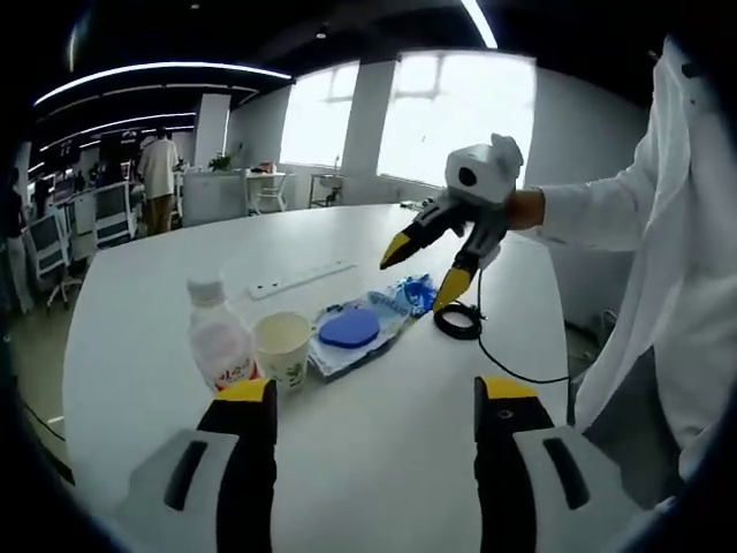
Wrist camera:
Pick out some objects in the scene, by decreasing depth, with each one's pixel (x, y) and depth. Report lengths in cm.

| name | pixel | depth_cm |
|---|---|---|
| office chair | [272, 192] | 295.2 |
| green potted plant | [222, 161] | 270.8 |
| office chair | [177, 210] | 200.5 |
| office chair | [207, 197] | 120.5 |
| blue plastic wrapper | [417, 293] | 52.2 |
| white power strip | [257, 290] | 44.6 |
| blue oval object | [356, 327] | 38.6 |
| paper cup | [281, 339] | 24.4 |
| clear plastic bottle | [221, 347] | 15.2 |

